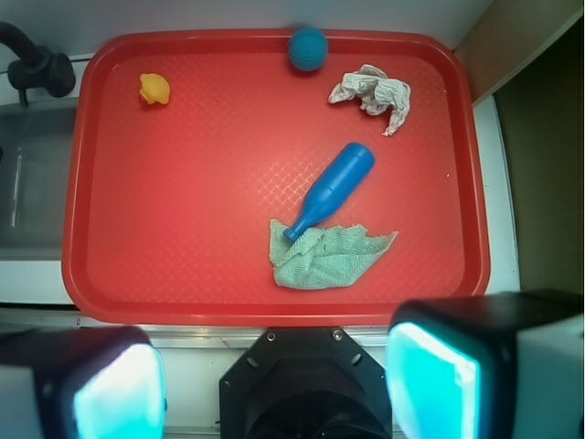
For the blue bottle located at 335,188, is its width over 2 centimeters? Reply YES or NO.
YES
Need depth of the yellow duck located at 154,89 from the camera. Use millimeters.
312 millimeters
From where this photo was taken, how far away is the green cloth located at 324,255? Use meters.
0.298 meters
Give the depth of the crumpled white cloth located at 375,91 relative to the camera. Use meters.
0.307 meters
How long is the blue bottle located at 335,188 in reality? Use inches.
4.8 inches
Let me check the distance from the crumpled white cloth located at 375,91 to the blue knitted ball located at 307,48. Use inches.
3.4 inches
